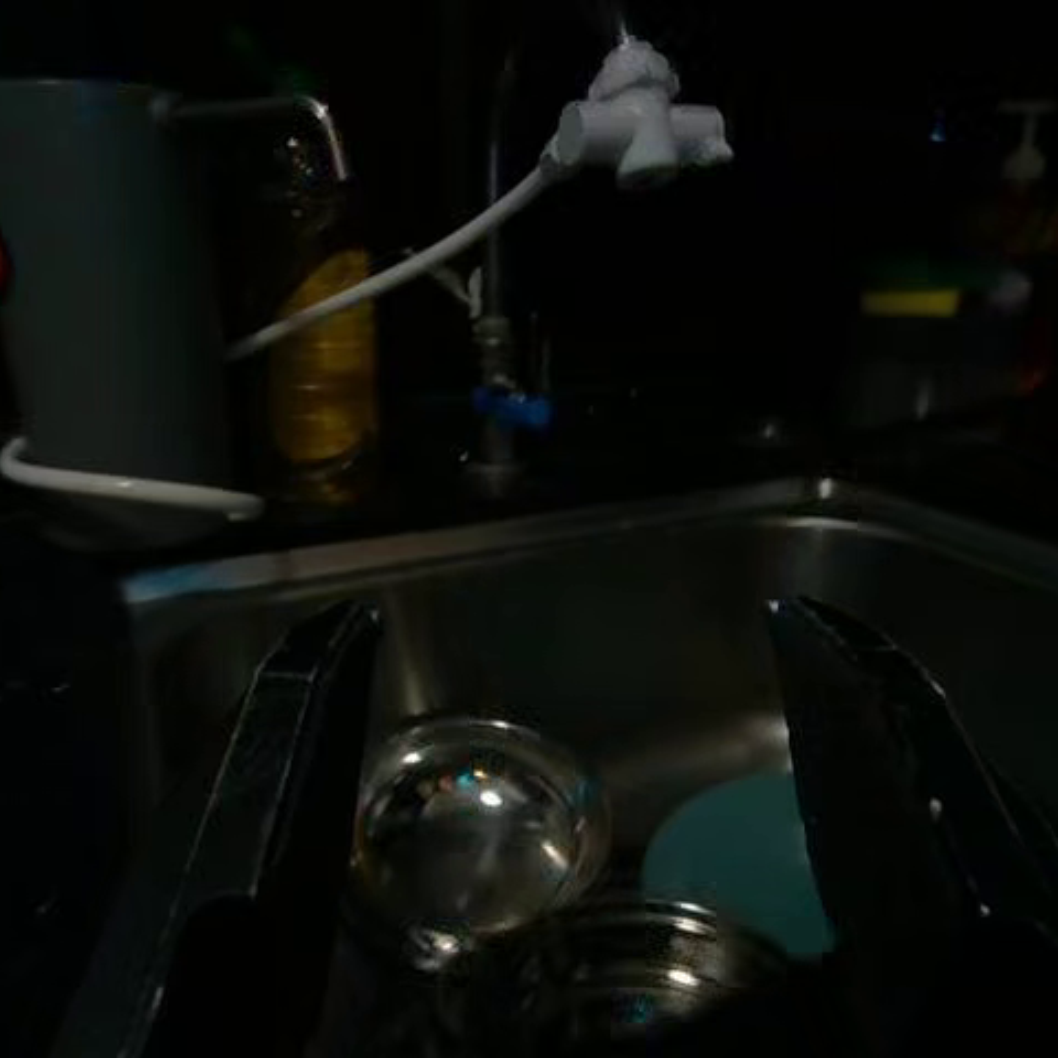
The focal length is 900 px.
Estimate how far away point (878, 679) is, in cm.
8.5
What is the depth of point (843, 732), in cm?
8.9
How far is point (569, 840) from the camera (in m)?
0.515
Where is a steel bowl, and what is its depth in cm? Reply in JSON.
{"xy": [483, 832], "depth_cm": 53.7}
